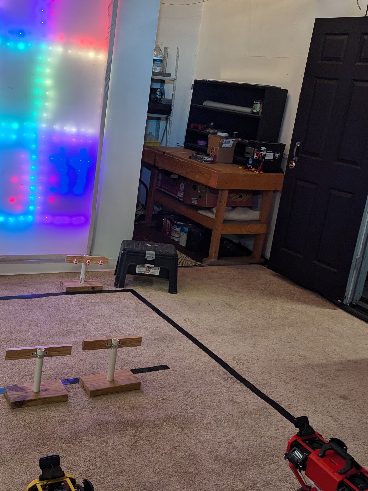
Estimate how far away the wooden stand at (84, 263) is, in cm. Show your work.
Edges: (65, 261), (108, 261)
Real size ≈ 31.1 cm
Apparent size = 108 - 65 = 43 px
Focal length ≈ 580 px
Depth = focal length · real size / apparent size = 580 · 31.1 / 43 = 419.5 cm
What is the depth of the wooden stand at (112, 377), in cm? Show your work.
Edges: (79, 381), (140, 382)
Real size ≈ 30.2 cm
Apparent size = √((140 - 79)² + (382 - 381)²) = 61 px
Depth = focal length · real size / apparent size = 580 · 30.2 / 61 = 287.1 cm
